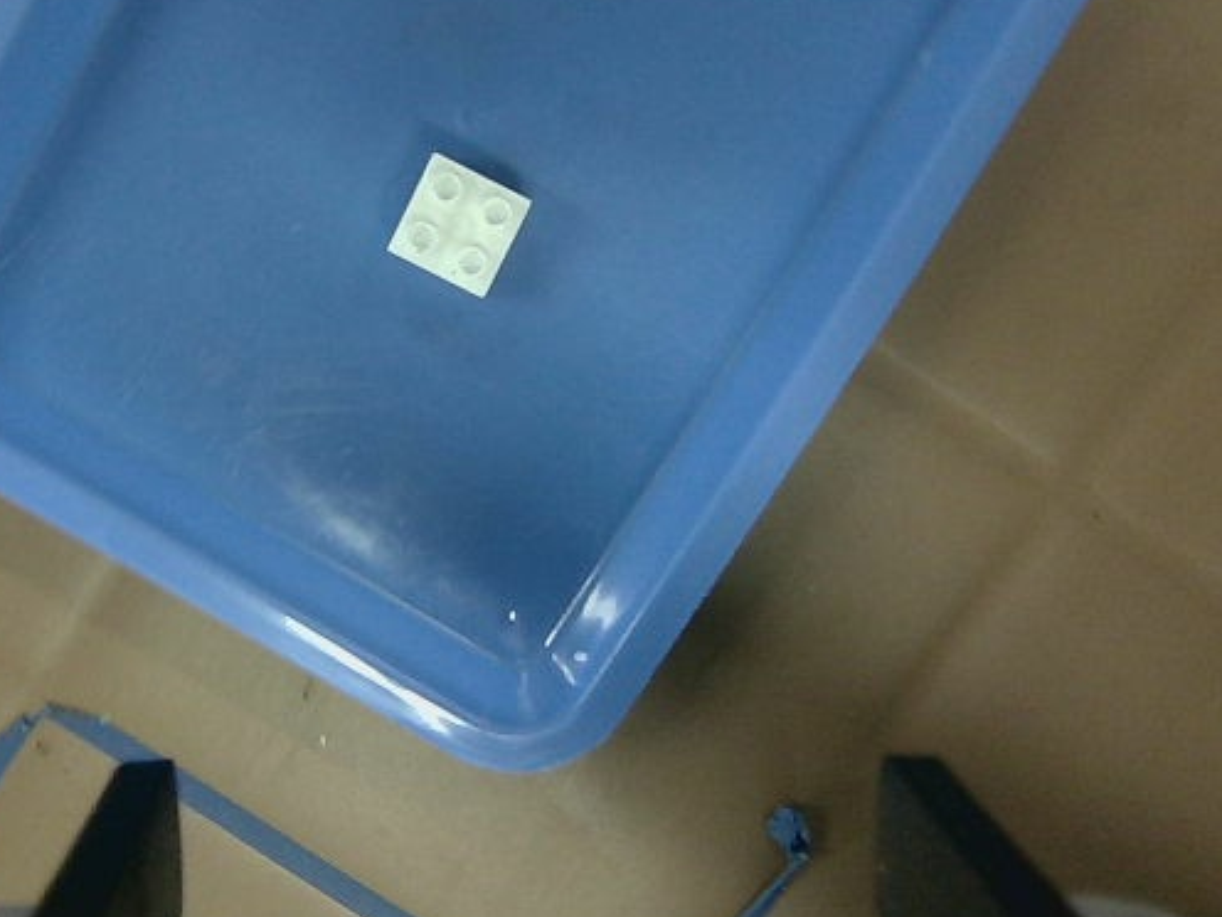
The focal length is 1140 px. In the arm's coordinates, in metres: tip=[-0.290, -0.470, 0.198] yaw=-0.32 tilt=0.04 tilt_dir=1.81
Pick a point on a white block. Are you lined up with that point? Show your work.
White block: pixel (464, 220)
Going straight down, the gripper lands at: (503, 492)
Offset right in the picture ≈ -0.010 m
Offset up in the picture ≈ 0.085 m
Picture right, in the arm's axes = (cos(yaw), sin(yaw)) = (cos(-0.32), sin(-0.32)) = (0.949, -0.315)
Picture up, in the arm's axes = (-sin(yaw), cos(yaw)) = (0.315, 0.949)
Move = offset right × picture right + offset up × picture up = -0.010 × (0.949, -0.315) + 0.085 × (0.315, 0.949) = (0.017, 0.084) m
Target = tip + move = (-0.290, -0.470) + (0.017, 0.084) = (-0.273, -0.386) m
Length of the move = √(0.017² + 0.084²) = 0.086 m
Lined up (within 0.02 m)? 0.086 ≥ 0.02, so no
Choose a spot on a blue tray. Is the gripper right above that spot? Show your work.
Blue tray: pixel (737, 13)
Going straight down, the gripper lands at: (503, 492)
Offset right in the picture ≈ 0.073 m
Offset up in the picture ≈ 0.146 m
Picture right, in the arm's axes = (cos(yaw), sin(yaw)) = (cos(-0.32), sin(-0.32)) = (0.949, -0.315)
Picture up, in the arm's axes = (-sin(yaw), cos(yaw)) = (0.315, 0.949)
Move = offset right × picture right + offset up × picture up = 0.073 × (0.949, -0.315) + 0.146 × (0.315, 0.949) = (0.115, 0.116) m
Target = tip + move = (-0.290, -0.470) + (0.115, 0.116) = (-0.175, -0.354) m
Length of the move = √(0.115² + 0.116²) = 0.163 m
Lined up (within 0.02 m)? 0.163 ≥ 0.02, so no
